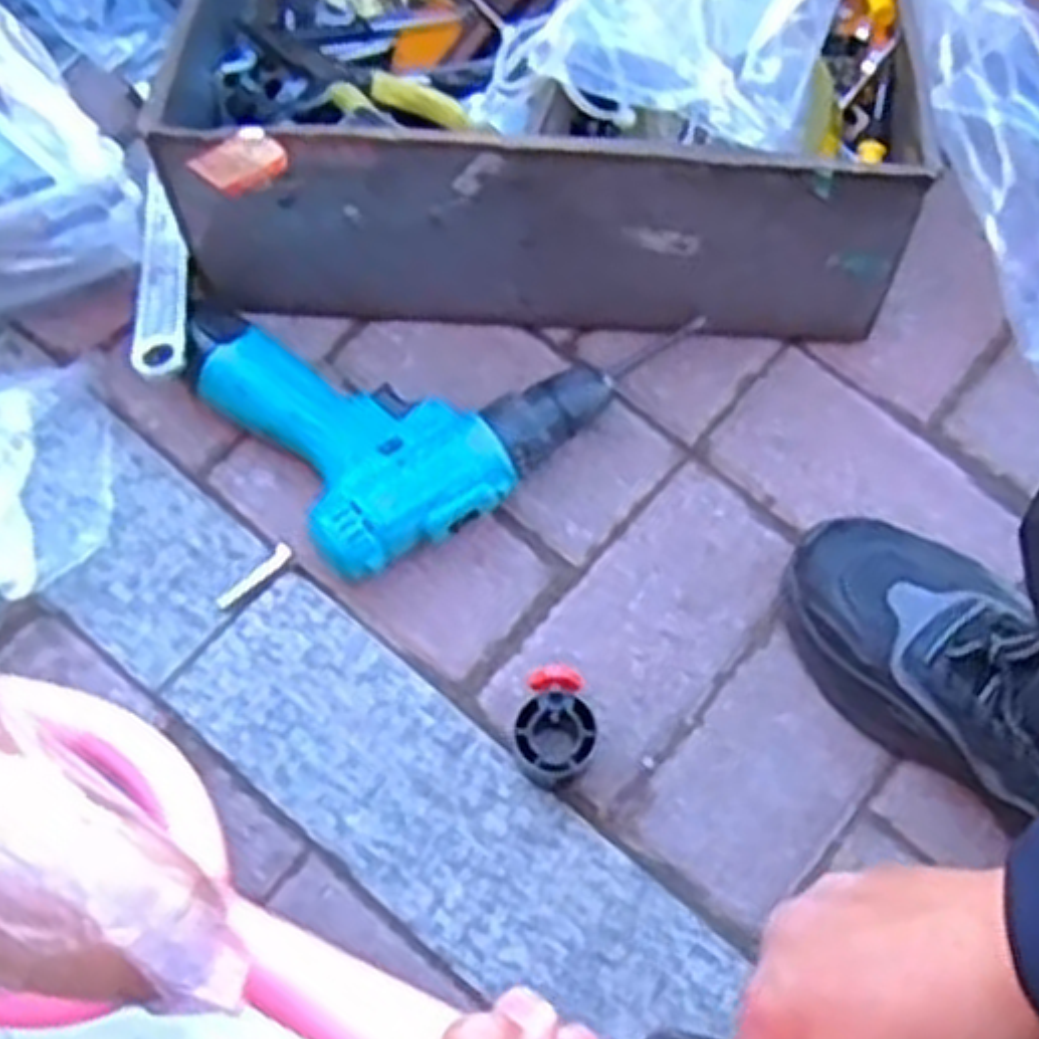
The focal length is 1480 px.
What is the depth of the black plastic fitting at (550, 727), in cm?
77.6
